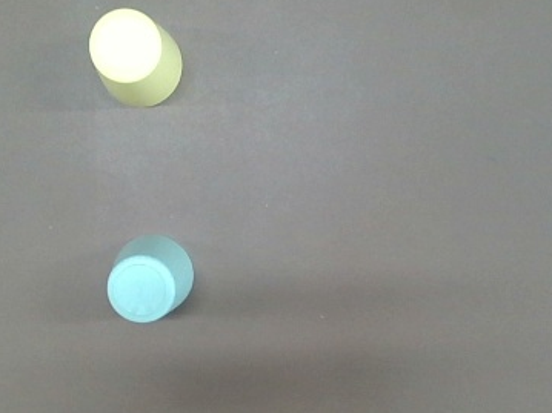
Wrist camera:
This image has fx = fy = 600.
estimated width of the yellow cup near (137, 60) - 6.2 cm.
